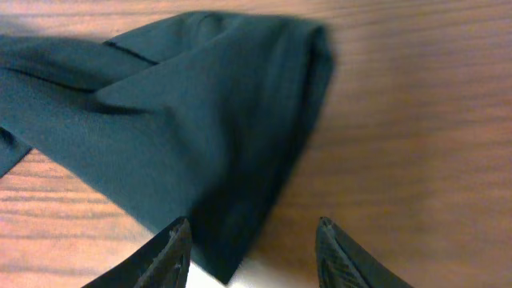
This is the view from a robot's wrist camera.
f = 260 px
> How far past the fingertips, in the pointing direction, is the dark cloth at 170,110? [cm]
Around 5.6 cm to go.
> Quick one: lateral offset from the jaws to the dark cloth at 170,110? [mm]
Estimate: 43 mm to the left.
